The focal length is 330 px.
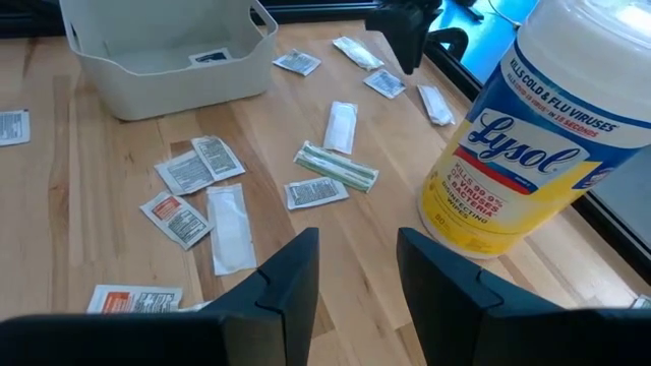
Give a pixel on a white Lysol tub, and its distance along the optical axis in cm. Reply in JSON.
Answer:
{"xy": [529, 142], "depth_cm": 21.0}

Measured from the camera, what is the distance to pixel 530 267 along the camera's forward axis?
0.322 metres

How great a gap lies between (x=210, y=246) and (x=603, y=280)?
1.256 feet

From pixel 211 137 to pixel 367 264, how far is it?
210 millimetres

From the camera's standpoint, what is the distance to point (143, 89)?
32.1 centimetres

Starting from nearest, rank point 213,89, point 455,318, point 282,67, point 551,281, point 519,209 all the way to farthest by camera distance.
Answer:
1. point 455,318
2. point 519,209
3. point 551,281
4. point 213,89
5. point 282,67

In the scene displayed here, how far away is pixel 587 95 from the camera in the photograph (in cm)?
17.6

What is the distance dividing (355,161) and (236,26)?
9.62 inches

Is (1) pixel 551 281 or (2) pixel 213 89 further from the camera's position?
(2) pixel 213 89

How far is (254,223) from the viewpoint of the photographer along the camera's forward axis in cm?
30.1

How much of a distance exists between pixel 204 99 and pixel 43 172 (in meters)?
0.162

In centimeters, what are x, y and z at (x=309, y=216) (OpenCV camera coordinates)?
(-2.1, 3.2, 31.6)

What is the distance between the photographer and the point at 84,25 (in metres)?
0.351

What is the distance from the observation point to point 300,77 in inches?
17.57

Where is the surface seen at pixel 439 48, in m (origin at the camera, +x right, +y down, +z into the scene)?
(0.175, -0.217, 0.529)

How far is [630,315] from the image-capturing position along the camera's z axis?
0.115 feet

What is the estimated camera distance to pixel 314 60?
47.4 centimetres

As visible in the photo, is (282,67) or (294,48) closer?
(282,67)
